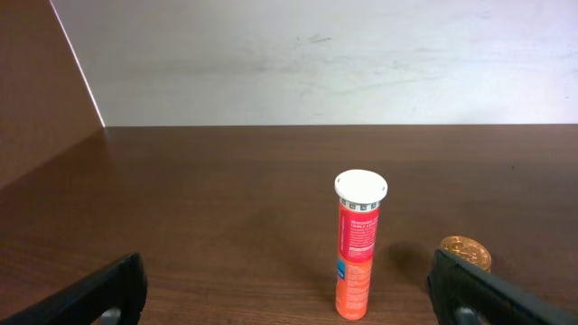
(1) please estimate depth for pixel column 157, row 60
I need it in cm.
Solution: 60.7 cm
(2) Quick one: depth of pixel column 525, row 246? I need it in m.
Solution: 0.310 m
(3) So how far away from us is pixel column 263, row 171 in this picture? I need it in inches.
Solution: 19.0 in
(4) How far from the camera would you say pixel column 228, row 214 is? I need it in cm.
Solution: 39.3 cm
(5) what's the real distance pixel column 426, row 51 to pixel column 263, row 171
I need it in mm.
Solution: 366 mm
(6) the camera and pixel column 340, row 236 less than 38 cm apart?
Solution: Yep
